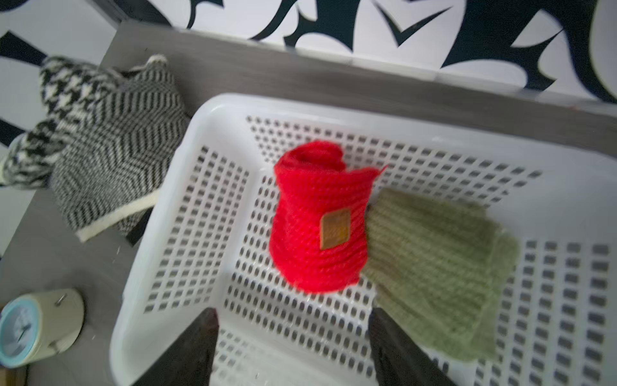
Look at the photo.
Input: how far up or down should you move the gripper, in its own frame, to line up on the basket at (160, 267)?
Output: down by 2.5 in
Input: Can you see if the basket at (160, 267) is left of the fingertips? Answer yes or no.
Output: yes
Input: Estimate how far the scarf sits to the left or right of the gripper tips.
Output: right by 0.5 in
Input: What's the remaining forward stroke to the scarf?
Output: roughly 3.8 in
